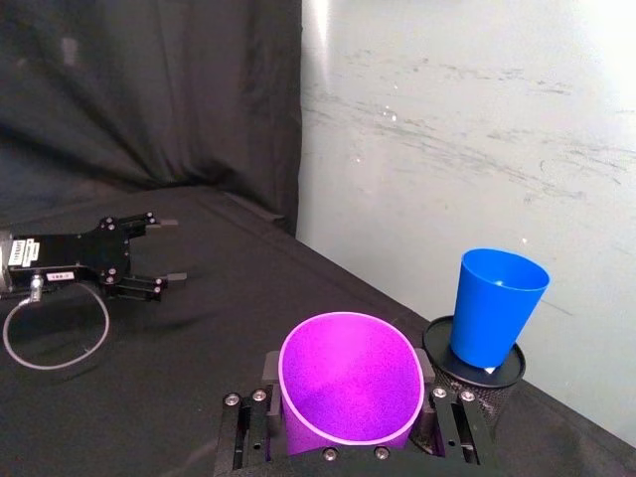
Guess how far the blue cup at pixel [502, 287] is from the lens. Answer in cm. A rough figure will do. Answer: 27 cm
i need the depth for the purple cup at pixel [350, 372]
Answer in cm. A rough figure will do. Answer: 17 cm
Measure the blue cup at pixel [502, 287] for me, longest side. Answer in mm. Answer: 93 mm
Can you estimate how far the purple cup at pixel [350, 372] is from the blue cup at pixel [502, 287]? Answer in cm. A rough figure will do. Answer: 15 cm
